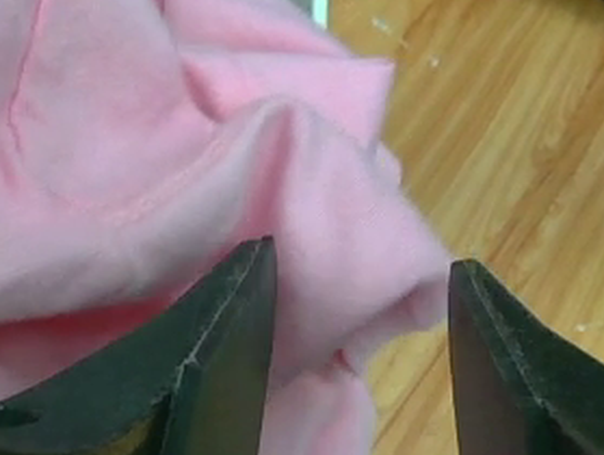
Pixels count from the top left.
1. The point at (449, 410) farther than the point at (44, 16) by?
About 214 mm
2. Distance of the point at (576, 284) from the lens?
About 383 mm
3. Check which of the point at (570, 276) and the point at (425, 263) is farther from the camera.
The point at (570, 276)
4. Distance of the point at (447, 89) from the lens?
About 412 mm
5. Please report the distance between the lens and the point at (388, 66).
About 204 mm
